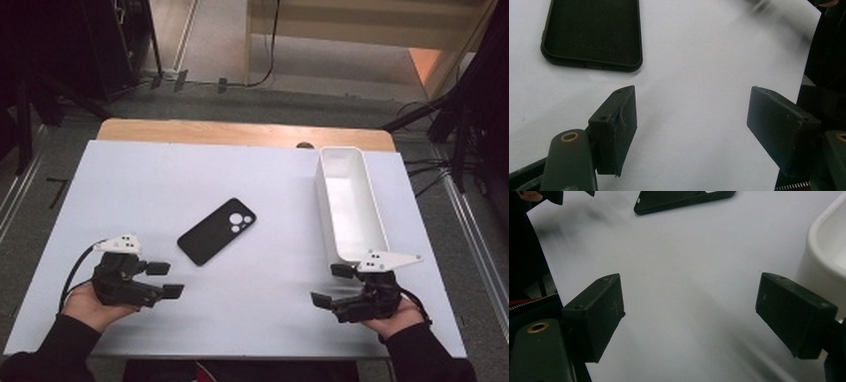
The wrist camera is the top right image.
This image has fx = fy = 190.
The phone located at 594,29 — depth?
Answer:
170 millimeters
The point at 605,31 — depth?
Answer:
173 millimeters
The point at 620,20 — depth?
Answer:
188 millimeters
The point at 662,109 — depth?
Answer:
164 millimeters
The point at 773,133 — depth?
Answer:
83 millimeters
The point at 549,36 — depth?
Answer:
149 millimeters
